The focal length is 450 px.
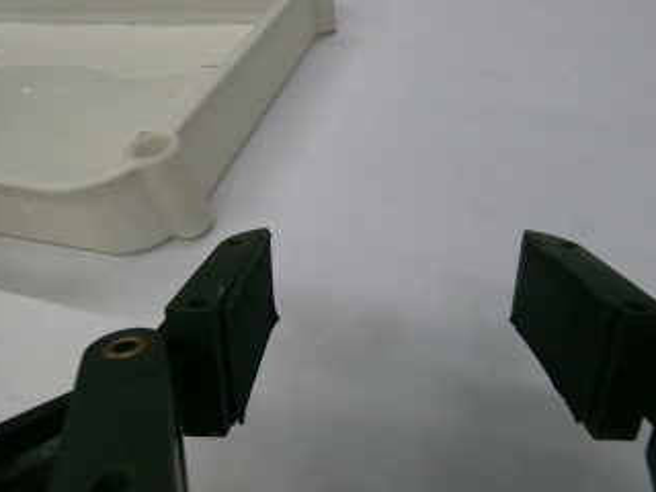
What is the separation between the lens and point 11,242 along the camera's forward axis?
0.180m

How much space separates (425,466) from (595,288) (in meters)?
0.061

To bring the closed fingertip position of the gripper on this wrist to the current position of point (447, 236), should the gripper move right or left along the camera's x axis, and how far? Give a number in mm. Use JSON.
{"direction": "right", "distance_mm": 25}

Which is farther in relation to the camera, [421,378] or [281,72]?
[281,72]

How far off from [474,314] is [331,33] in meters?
0.199

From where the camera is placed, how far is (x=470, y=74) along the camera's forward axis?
0.211 meters

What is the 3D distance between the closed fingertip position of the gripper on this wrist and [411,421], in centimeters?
3.9

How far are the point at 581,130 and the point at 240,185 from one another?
0.459 ft

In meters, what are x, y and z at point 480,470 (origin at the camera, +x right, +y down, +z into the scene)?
(0.036, 0.053, 0.103)

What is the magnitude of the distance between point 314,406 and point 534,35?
220mm

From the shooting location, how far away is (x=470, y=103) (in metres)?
0.196

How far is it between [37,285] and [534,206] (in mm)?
177

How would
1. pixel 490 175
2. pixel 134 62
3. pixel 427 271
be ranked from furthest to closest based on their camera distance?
pixel 134 62 → pixel 490 175 → pixel 427 271

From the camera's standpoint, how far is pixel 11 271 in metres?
0.170

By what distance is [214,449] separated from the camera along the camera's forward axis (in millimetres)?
116

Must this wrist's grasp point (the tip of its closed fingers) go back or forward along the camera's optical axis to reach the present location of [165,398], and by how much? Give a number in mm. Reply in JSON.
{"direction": "back", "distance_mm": 54}

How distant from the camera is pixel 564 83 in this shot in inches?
7.73

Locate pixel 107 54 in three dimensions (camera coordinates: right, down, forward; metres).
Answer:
(-0.134, -0.117, 0.280)

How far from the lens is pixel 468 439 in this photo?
4.23 inches

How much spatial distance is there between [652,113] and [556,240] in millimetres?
134

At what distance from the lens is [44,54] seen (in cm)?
29.4

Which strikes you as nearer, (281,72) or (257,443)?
(257,443)

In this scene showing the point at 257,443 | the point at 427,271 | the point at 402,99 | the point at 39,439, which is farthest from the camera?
the point at 402,99

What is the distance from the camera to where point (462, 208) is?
6.16 inches

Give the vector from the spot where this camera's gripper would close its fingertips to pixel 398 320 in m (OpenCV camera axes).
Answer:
(0.005, 0.016, 0.020)

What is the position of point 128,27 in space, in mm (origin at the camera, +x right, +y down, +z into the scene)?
(-132, -146, 304)
